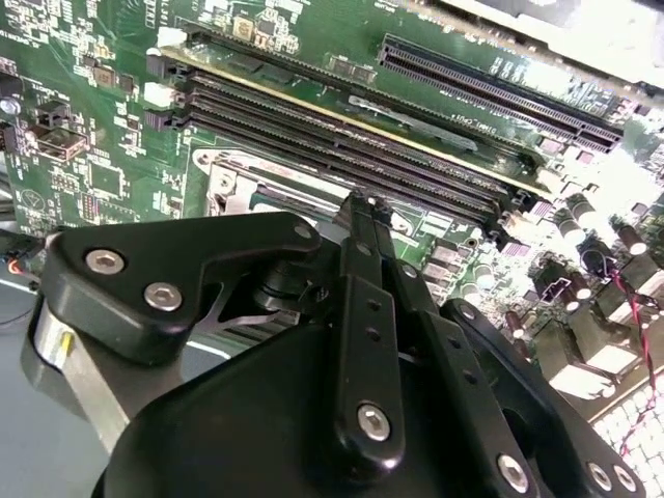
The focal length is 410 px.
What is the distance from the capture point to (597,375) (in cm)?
18.4

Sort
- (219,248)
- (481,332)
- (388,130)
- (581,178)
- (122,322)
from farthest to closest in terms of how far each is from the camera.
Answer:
1. (581,178)
2. (388,130)
3. (481,332)
4. (219,248)
5. (122,322)

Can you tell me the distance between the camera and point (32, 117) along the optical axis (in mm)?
182

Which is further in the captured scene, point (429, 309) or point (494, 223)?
point (494, 223)

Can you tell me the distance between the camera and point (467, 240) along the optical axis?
0.186 meters

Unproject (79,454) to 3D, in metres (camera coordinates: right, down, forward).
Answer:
(-0.115, 0.096, 0.187)

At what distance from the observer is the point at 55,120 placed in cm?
17.4

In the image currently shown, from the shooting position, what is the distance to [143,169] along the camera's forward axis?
0.621 ft

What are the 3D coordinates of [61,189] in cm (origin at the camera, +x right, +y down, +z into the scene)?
(-13.4, -2.9, 20.3)

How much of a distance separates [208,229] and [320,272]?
32mm

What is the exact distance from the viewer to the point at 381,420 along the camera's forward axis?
0.063 m

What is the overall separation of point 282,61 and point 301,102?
31mm

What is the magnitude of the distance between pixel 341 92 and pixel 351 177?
0.037 m

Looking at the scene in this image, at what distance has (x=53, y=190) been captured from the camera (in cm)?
20.4

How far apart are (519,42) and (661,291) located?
14.8 cm

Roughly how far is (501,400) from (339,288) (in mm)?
48

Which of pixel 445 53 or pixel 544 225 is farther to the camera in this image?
pixel 544 225

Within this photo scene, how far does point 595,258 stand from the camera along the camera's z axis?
0.171 metres

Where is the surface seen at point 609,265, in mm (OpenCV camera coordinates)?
(114, 7, 166)

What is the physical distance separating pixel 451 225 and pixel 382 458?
0.461 ft

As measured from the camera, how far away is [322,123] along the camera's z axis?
16.3 cm

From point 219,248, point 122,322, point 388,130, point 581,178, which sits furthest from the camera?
point 581,178

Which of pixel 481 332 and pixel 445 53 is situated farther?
pixel 445 53
